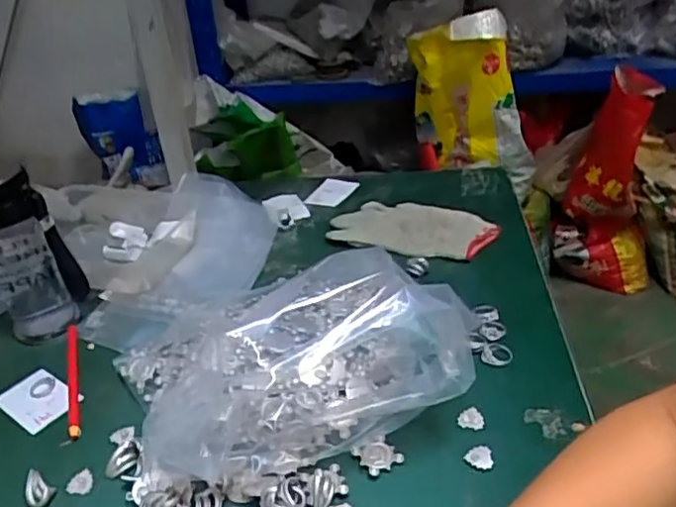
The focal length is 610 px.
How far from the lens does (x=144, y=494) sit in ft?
1.509

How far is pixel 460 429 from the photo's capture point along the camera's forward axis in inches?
19.56

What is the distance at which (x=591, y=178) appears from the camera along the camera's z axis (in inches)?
63.13

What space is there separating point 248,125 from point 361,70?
1.297 ft

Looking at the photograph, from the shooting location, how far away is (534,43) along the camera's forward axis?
1.612 m

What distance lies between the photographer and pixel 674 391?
36.2cm

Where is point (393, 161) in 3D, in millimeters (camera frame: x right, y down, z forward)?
(202, -335, 2255)

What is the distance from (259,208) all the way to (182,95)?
0.193 metres

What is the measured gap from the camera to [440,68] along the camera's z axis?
5.273 feet

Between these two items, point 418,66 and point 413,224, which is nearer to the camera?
point 413,224

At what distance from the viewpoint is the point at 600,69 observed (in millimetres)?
1728

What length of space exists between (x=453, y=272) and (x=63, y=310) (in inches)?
17.02

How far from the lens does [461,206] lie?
2.565ft

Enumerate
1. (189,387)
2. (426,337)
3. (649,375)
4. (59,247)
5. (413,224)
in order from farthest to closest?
1. (649,375)
2. (413,224)
3. (59,247)
4. (189,387)
5. (426,337)

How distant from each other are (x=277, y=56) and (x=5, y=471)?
1.855m

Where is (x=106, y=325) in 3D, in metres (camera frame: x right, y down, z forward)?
(-0.250, 0.077, 0.657)

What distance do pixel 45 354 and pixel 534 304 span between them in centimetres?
50.6

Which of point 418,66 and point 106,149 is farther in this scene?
point 106,149

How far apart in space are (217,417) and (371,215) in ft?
1.166

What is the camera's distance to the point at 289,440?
1.578 ft

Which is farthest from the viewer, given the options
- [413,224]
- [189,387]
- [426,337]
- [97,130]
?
[97,130]

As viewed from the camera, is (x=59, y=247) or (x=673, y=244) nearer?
(x=59, y=247)

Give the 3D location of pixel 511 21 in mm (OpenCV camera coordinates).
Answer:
(422, -567, 1510)
